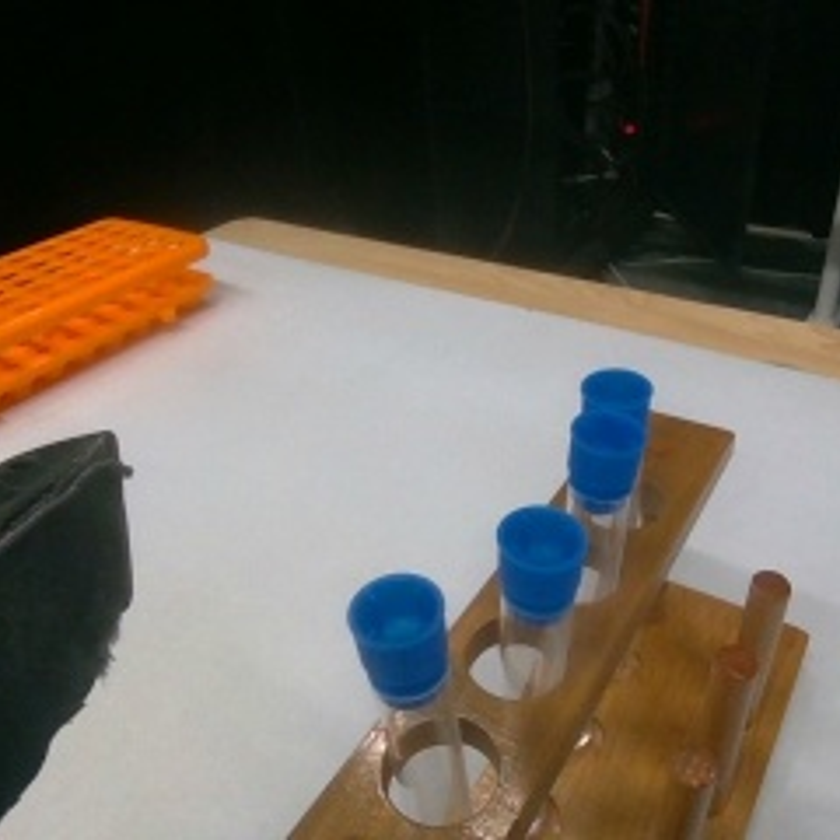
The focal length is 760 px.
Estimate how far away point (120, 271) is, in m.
0.49
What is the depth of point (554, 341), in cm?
45.8
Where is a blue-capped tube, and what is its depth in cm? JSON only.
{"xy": [540, 533], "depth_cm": 14.2}
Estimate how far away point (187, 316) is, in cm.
53.8
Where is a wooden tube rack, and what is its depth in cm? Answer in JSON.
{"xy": [670, 628], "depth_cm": 25.3}
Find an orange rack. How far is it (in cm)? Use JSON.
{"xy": [1, 327], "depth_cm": 43.6}
